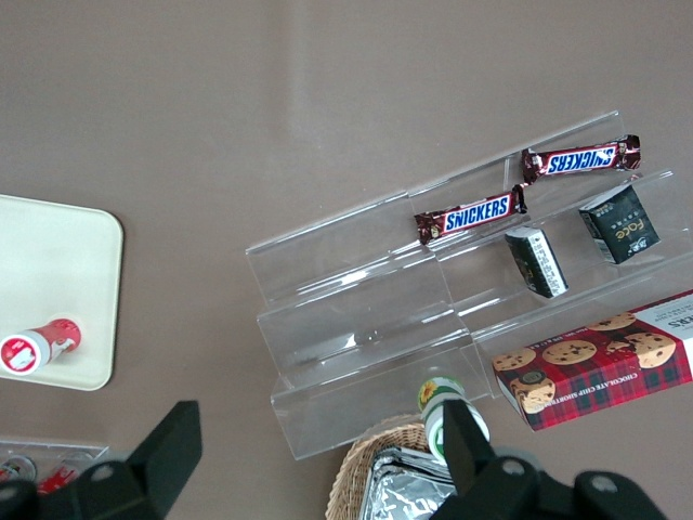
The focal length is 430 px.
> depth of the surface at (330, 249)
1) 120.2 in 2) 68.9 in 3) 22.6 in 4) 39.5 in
3
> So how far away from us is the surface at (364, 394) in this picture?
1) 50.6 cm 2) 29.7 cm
1
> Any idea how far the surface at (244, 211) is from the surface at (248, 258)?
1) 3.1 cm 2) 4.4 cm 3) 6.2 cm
3
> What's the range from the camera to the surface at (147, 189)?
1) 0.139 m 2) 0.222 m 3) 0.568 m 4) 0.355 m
3
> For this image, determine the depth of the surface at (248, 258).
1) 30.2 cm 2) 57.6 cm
2
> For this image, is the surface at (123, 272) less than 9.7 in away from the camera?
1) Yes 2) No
2
